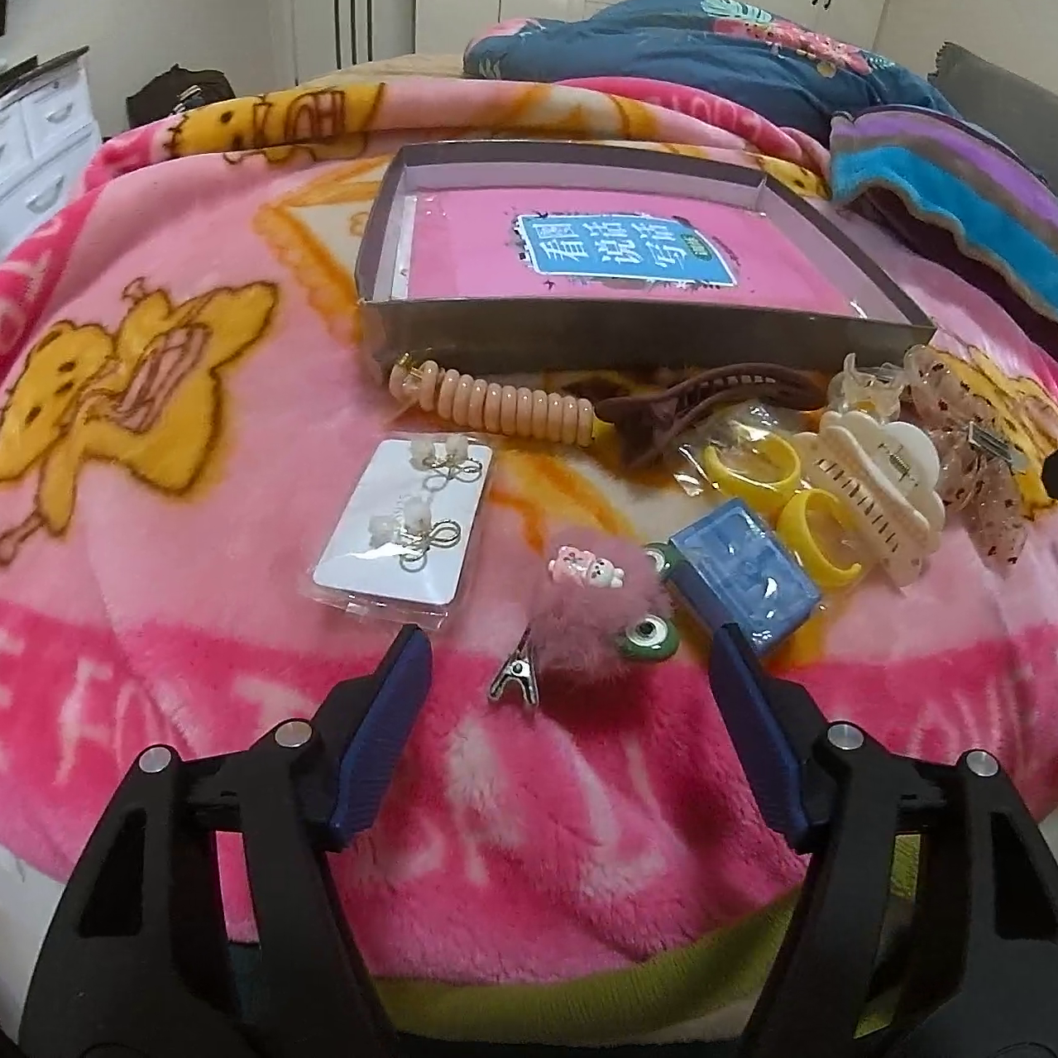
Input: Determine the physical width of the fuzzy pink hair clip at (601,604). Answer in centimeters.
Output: It measures about 3.4 cm.
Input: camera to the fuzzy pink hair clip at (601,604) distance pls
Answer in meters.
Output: Depth: 0.118 m.
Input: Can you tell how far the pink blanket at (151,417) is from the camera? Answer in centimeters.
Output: I'd say 16.7 cm.
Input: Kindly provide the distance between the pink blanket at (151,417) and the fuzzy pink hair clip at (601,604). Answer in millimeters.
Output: approx 208 mm
